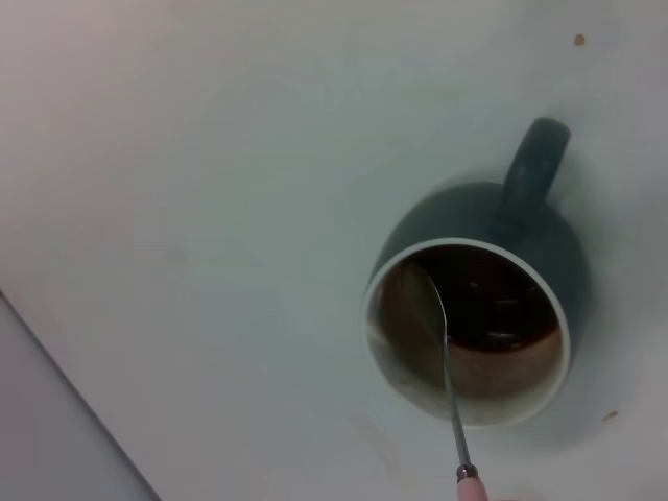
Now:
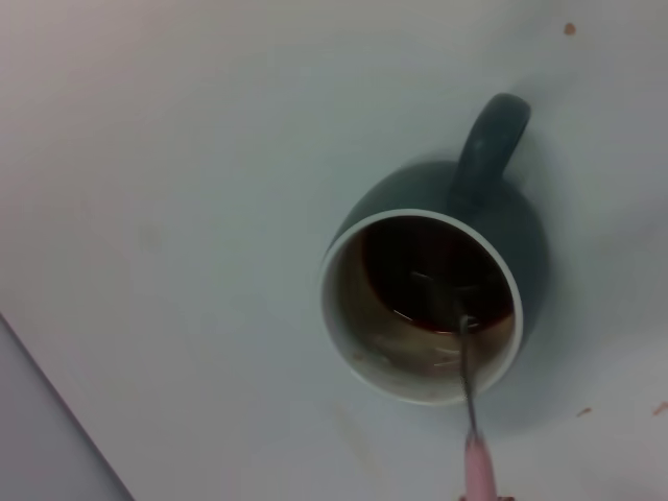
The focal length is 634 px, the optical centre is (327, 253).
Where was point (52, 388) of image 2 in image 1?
[98, 410]
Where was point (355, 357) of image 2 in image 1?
[401, 382]
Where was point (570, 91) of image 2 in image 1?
[607, 110]
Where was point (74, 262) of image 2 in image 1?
[117, 287]
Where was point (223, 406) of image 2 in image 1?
[266, 425]
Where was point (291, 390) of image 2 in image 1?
[333, 409]
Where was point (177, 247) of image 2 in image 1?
[217, 271]
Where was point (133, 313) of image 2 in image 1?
[175, 336]
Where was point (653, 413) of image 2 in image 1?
out of view
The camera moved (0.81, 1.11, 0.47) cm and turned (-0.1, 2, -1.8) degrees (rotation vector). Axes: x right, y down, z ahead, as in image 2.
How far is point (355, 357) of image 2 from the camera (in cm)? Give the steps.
In image 1: (401, 382)
Lens distortion: small
With the camera's turn undone = (401, 382) rotated by (0.1, -2, 1.8) degrees = (375, 382)
Disparity in y = 382 - 357 = 25 px
Pixels from centre = 382 - 253 = 129 px
Depth = (focal length · move down - pixels from centre · move ahead) / disparity = (634 · 1.11 - 129 · 0.47) / 25 = (703.74 - 60.63) / 25 = 643.11 / 25 = 25.7 cm
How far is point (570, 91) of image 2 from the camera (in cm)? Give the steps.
In image 1: (607, 110)
Lens distortion: small
With the camera's turn undone = (607, 110) rotated by (0.1, -2, 1.8) degrees = (585, 119)
Disparity in y = 119 - 91 = 28 px
Pixels from centre = 119 - 253 = -134 px
Depth = (focal length · move down - pixels from centre · move ahead) / disparity = (634 · 1.11 - (-134) · 0.47) / 28 = (703.74 - (-62.98)) / 28 = 766.72 / 28 = 27.4 cm
